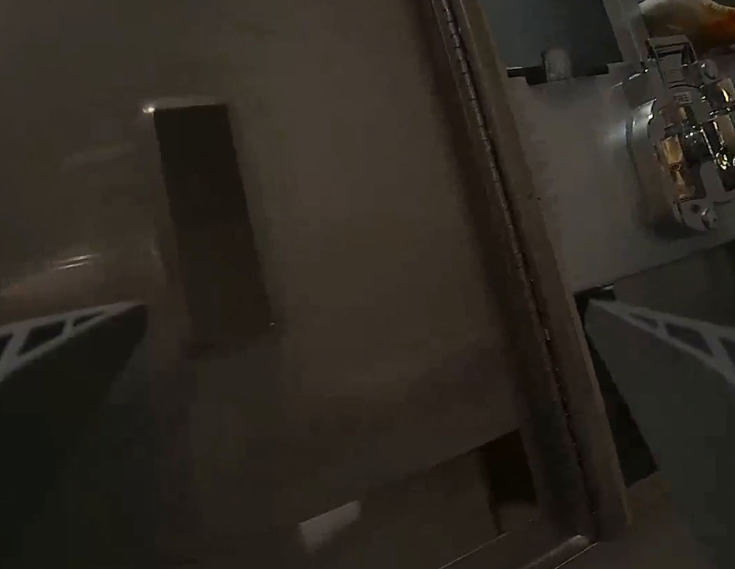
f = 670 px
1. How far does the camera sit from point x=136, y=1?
22cm
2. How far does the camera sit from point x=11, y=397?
8cm
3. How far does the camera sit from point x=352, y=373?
25cm
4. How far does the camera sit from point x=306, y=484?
24cm
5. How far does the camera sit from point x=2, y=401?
8cm
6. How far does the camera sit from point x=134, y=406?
21cm
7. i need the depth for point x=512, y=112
28cm
